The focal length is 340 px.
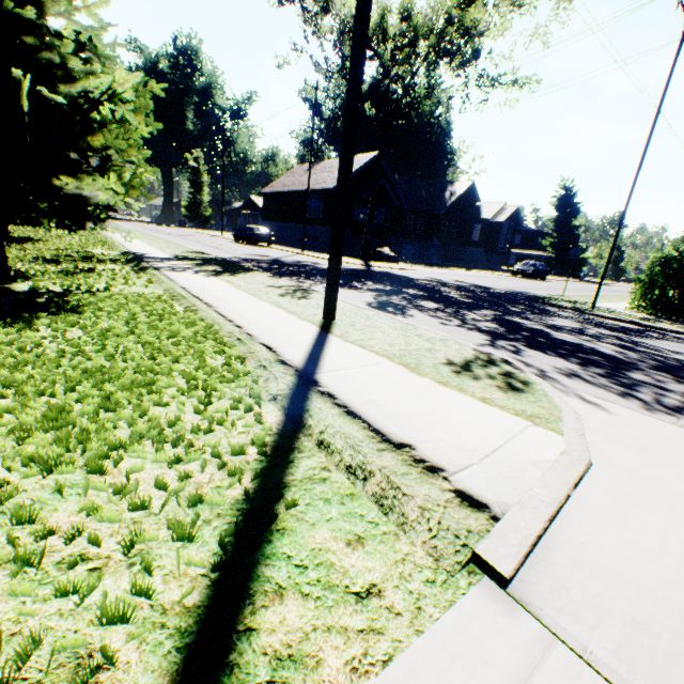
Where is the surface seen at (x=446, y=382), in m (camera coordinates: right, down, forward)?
(1.13, 0.44, 3.72)

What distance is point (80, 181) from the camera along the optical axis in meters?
5.24

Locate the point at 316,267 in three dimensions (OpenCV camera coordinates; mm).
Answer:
(-1211, -3580, 16484)

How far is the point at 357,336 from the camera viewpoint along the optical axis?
5090 mm

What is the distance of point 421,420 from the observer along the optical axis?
9.29 ft

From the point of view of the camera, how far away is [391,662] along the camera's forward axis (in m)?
1.25

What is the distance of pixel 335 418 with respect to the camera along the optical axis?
2.69 metres

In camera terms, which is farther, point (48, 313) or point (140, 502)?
point (48, 313)

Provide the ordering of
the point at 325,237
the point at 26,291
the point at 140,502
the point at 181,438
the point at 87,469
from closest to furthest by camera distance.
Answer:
the point at 140,502 → the point at 87,469 → the point at 181,438 → the point at 26,291 → the point at 325,237

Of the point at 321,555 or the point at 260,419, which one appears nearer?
the point at 321,555

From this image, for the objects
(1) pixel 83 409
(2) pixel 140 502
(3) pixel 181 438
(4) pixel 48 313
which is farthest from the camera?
(4) pixel 48 313

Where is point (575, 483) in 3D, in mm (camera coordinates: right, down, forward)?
(1571, 953, 2301)

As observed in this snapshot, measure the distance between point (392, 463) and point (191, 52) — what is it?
10370cm

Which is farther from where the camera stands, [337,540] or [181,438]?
[181,438]

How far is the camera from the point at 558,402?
355 centimetres

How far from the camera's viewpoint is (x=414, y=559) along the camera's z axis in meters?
1.67

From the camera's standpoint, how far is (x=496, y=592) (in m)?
1.55

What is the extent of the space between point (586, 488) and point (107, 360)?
4198mm

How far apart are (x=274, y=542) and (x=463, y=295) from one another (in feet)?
40.3

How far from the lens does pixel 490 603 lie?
150 centimetres

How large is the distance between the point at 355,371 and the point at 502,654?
102 inches

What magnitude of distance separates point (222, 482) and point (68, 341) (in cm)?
300

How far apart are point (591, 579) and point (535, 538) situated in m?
0.27
